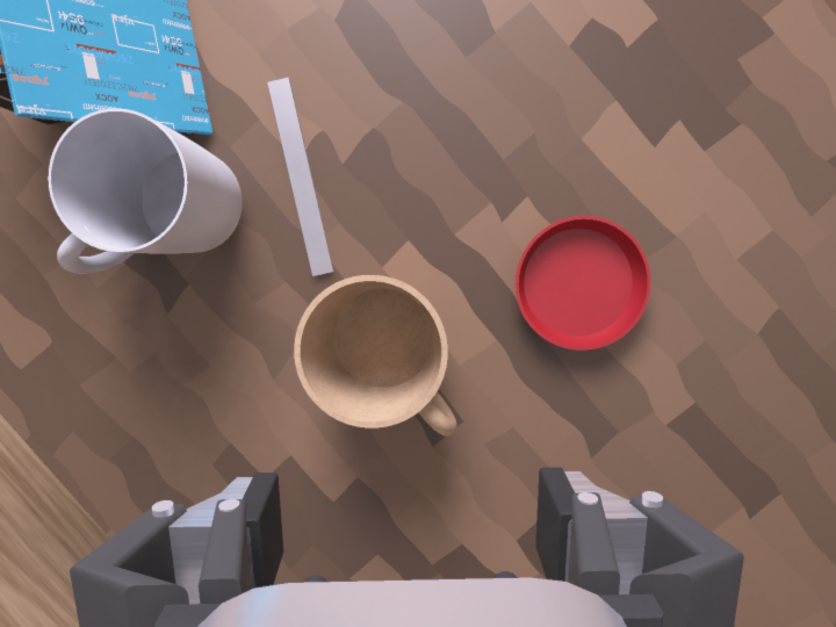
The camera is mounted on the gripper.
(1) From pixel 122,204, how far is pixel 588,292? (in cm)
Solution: 29.7 centimeters
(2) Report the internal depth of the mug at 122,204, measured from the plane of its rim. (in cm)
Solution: 8.7 centimeters
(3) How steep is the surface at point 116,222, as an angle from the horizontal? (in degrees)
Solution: 88°
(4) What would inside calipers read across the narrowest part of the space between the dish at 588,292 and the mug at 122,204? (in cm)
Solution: 18.1 centimeters
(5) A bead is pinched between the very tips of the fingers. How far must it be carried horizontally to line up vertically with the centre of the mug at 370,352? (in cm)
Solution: 3.5 centimeters
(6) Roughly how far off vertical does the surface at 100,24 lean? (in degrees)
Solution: 35°
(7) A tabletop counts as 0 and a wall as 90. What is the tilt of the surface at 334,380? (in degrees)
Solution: 84°
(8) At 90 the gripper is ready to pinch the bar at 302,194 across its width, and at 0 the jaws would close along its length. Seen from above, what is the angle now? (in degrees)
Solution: 78°
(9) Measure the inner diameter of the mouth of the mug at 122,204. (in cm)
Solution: 6.9 centimeters
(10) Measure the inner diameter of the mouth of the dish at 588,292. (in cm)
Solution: 7.9 centimeters
